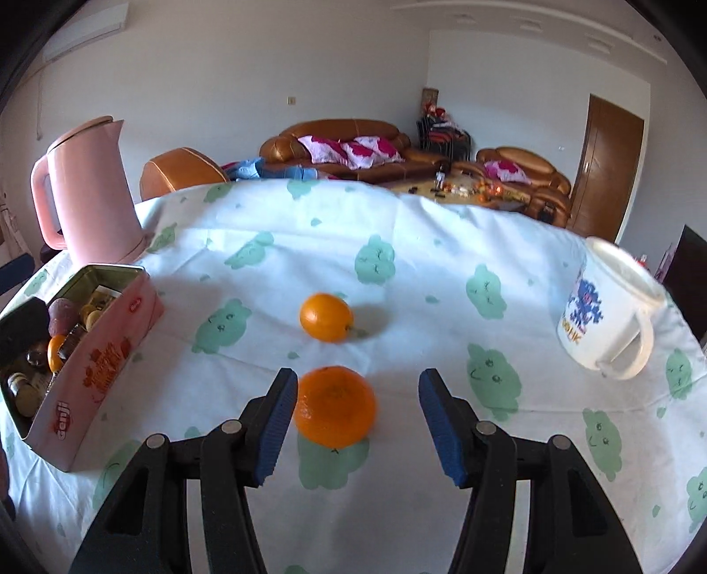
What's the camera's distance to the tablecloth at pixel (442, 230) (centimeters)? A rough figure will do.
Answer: 28 cm
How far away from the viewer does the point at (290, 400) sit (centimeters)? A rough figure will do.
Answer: 10 cm
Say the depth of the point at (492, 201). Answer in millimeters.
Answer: 1602 mm
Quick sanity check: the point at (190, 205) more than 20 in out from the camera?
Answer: no
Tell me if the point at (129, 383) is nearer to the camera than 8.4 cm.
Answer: no
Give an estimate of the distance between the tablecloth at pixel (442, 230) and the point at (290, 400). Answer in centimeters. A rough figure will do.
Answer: 25 cm
